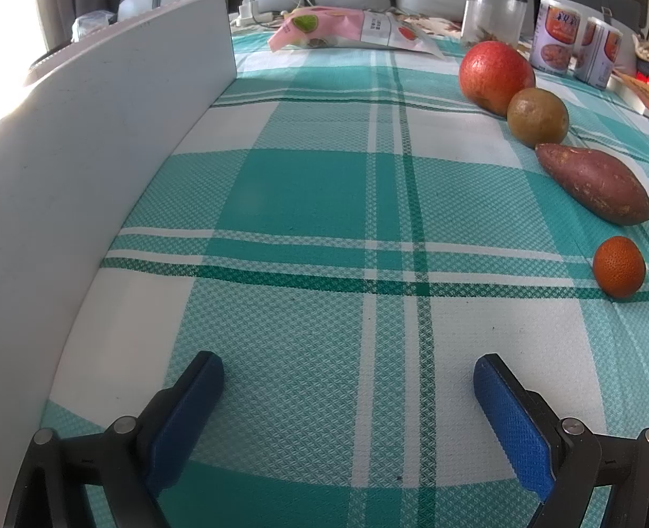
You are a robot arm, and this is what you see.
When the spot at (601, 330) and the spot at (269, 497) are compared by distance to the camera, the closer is the spot at (269, 497).
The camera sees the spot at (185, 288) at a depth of 13.9cm.
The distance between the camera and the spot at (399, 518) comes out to 8.0cm.
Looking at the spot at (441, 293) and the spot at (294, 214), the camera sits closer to the spot at (441, 293).
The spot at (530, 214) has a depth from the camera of 15.7cm.
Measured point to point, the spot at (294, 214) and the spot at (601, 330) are 16.4cm apart.
